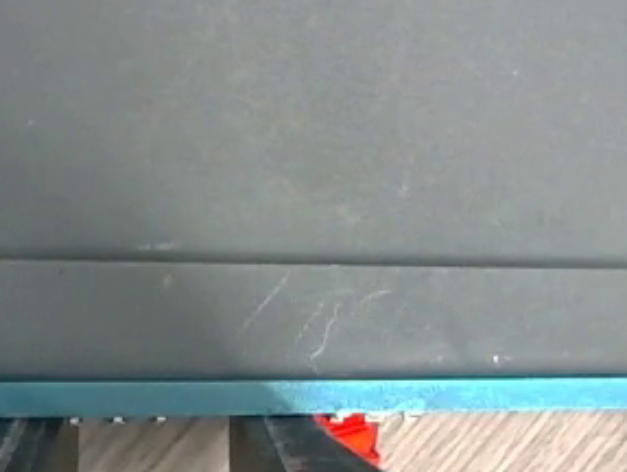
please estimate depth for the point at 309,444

104 millimetres.

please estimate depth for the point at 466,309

120 millimetres.

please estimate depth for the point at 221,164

111 millimetres.

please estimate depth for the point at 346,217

115 millimetres.

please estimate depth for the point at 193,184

110 millimetres.

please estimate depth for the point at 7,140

103 millimetres.

